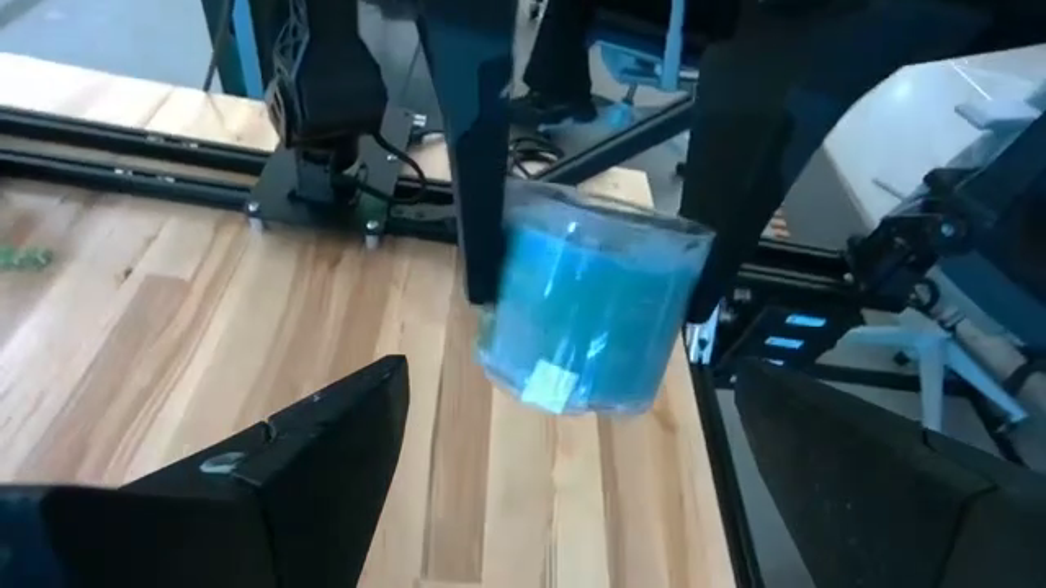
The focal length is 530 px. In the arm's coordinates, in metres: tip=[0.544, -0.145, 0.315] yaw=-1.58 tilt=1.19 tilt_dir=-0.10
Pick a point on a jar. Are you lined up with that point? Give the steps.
Jar: pixel (590, 319)
Going straight down, the gripper lands at: (572, 395)
Error right in the picture ≈ 0.001 m
Error up in the picture ≈ 0.010 m
Picture right, in the arm's axes = (cos(yaw), sin(yaw)) = (cos(-1.58), sin(-1.58)) = (-0.009, -1.000)
Picture up, in the arm's axes = (-sin(yaw), cos(yaw)) = (1.000, -0.009)
Move = error right * picture right + error up * picture up = 0.001 * (-0.009, -1.000) + 0.010 * (1.000, -0.009) = (0.010, -0.001) m
New position = tip + move = (0.544, -0.145) + (0.010, -0.001) = (0.554, -0.146) m
Length of the move = sqrt(0.010^2 + (-0.001)^2) = 0.010 m
Lined up (within 0.02 m)? 0.010 < 0.02, so yes
